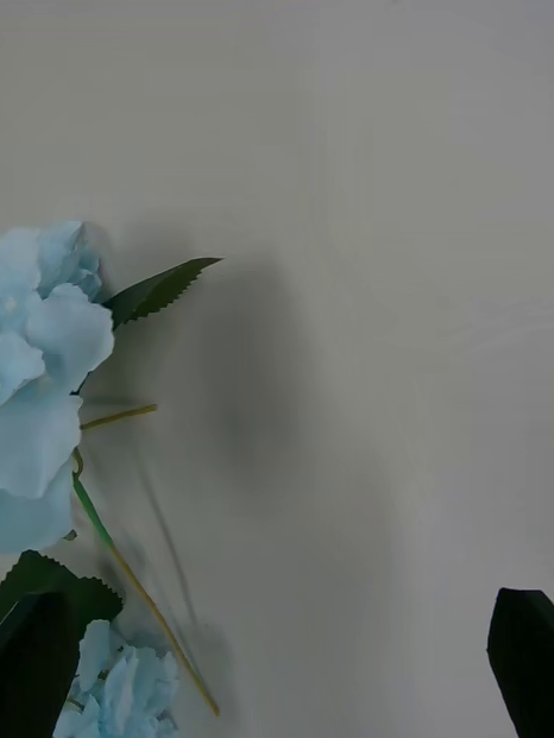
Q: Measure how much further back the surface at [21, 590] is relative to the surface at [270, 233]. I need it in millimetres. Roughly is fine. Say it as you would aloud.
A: Thirty-five millimetres.
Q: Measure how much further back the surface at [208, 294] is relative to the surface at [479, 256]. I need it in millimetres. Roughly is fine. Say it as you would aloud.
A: Thirty-three millimetres.
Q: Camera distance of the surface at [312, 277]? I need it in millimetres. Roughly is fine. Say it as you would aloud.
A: One hundred ninety-four millimetres.
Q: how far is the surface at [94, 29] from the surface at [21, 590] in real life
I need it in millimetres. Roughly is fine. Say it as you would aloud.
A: Two hundred sixty-one millimetres.
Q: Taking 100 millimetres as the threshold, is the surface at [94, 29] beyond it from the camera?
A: Yep.
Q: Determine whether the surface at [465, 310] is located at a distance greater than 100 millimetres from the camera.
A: Yep.
